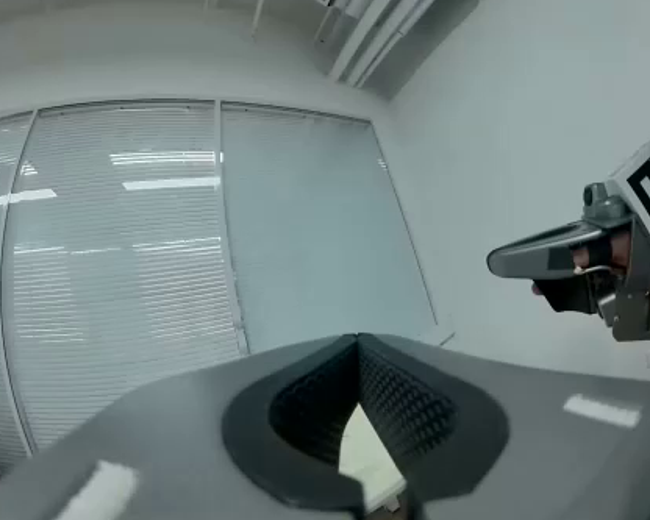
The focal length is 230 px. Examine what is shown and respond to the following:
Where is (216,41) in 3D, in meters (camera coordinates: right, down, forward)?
(-0.851, -1.505, 1.214)

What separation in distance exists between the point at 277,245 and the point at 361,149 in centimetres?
94.5

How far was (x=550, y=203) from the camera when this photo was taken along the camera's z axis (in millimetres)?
862

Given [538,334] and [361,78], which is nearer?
[538,334]

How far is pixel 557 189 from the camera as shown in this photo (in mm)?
821

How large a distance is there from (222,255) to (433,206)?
134.5cm

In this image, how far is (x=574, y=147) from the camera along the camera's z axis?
27.65 inches

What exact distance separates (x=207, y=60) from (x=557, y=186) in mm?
2236

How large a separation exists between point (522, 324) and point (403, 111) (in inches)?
71.61

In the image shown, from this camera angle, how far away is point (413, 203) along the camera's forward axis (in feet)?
5.230

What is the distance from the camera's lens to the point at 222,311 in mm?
981

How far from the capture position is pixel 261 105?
4.116ft

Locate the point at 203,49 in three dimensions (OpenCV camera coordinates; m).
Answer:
(-0.890, -1.373, 1.163)

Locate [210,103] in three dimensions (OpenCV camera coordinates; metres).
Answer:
(-0.691, -0.861, 1.131)

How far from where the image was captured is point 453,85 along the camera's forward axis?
124.4cm

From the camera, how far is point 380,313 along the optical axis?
1.276 metres

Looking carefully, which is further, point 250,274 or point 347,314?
point 347,314

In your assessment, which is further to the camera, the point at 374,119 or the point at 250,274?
the point at 374,119

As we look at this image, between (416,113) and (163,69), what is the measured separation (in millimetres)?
1823

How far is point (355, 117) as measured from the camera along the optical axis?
155.7 cm

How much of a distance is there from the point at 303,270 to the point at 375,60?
5.756 feet
